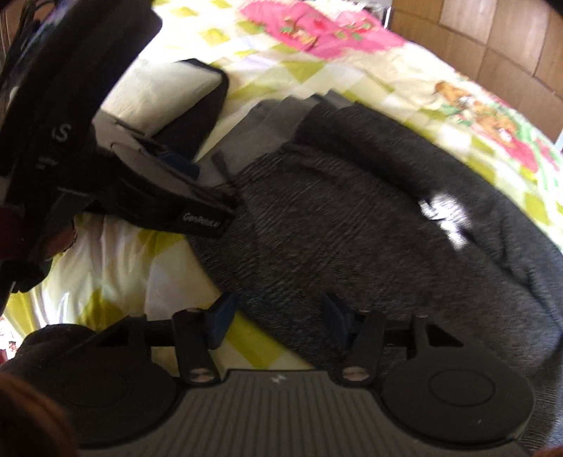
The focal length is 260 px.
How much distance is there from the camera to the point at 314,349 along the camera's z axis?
0.478ft

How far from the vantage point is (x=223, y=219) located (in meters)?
0.17

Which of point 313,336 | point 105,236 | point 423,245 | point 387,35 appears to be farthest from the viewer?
point 387,35

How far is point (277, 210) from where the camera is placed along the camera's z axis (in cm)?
19.8

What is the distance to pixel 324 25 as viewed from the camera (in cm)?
60.5

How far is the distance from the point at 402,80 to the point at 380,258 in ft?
1.91

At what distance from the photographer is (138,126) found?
0.721ft

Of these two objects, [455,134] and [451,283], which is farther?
[455,134]

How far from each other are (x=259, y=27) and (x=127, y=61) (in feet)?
1.91

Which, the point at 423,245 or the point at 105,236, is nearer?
the point at 423,245

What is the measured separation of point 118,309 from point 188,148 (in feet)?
0.56

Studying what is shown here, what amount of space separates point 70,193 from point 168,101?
0.19 m

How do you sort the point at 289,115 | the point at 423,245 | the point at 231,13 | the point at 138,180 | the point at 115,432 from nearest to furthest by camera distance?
the point at 115,432 → the point at 138,180 → the point at 423,245 → the point at 289,115 → the point at 231,13

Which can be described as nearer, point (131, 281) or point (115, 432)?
point (115, 432)

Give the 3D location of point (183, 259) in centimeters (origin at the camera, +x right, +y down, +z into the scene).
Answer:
(-6.8, 1.7, 18.0)

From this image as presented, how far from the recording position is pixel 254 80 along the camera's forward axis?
1.156 feet

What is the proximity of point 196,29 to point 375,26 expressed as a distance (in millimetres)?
877

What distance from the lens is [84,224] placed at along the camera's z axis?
8.25 inches

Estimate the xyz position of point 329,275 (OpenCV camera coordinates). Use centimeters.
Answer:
(3.4, 2.6, 16.8)

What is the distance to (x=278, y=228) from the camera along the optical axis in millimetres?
189

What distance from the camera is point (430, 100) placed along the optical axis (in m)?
0.46

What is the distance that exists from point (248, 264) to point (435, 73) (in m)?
0.90

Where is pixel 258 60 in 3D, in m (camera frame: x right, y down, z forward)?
(-0.032, -0.287, 0.358)
